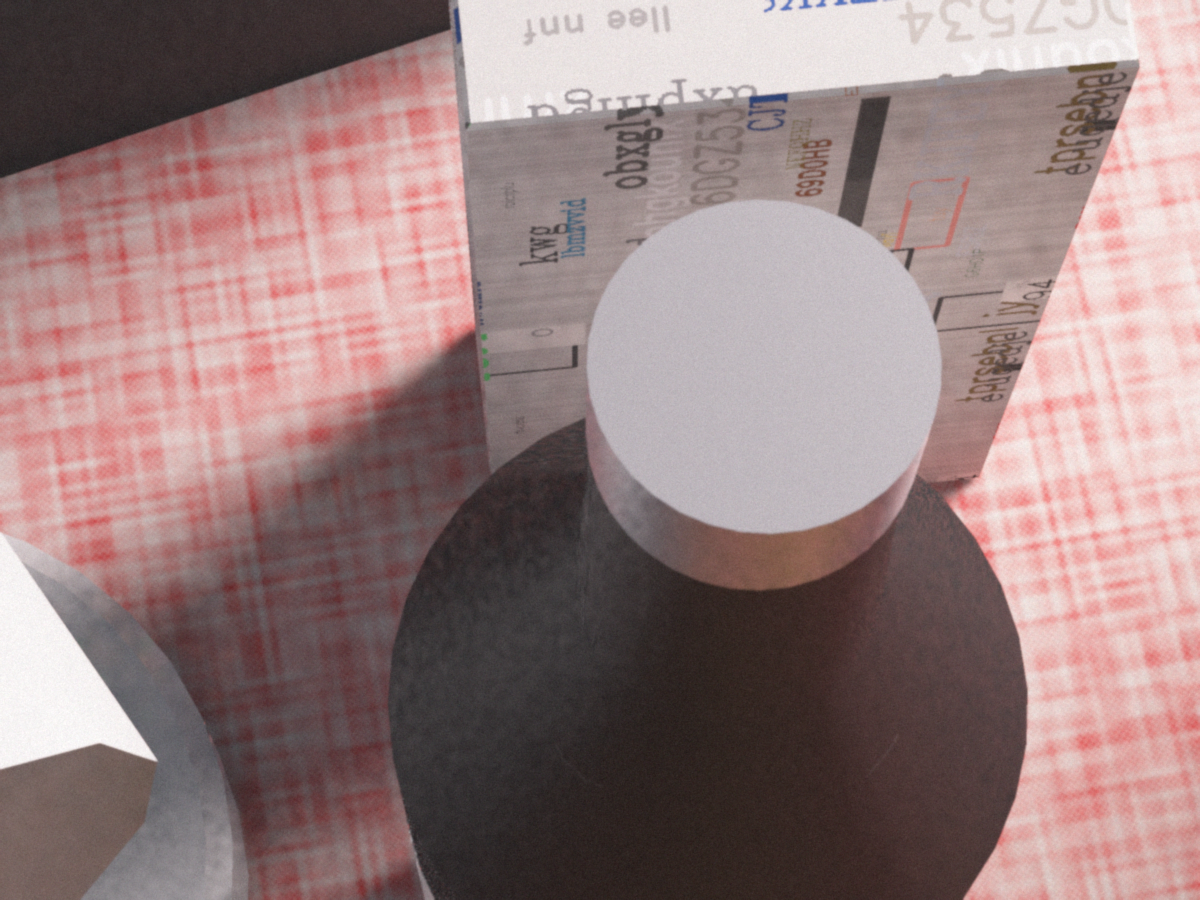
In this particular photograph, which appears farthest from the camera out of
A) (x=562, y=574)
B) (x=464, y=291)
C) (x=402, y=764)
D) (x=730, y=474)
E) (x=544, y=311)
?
(x=464, y=291)

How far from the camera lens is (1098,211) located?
601 mm

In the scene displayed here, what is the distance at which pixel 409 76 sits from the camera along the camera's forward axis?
608 millimetres

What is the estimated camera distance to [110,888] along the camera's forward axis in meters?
0.523

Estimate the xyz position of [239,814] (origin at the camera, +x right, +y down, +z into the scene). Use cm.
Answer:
(-6.3, 6.4, 56.3)

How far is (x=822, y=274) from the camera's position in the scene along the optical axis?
27.2cm

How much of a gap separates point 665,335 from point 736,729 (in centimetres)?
6.8

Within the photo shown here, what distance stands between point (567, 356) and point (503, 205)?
0.063 m

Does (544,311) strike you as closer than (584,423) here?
No

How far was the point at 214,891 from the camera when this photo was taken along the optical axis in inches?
20.65

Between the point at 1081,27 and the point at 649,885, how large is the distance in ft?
0.451

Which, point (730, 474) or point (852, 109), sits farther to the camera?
point (852, 109)

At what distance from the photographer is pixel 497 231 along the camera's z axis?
0.447 metres

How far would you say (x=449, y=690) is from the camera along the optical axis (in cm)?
36.0

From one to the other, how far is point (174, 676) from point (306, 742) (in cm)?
3.8

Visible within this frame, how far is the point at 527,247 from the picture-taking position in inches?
17.88

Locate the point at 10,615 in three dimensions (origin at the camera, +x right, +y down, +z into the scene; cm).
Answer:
(-6.7, 1.9, 36.4)
